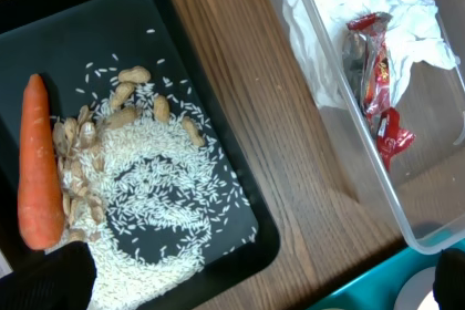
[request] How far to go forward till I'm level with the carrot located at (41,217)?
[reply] 143 millimetres
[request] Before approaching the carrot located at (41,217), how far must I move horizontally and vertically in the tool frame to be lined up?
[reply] Left by 169 millimetres, then down by 102 millimetres
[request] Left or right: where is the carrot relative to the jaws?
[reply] Left
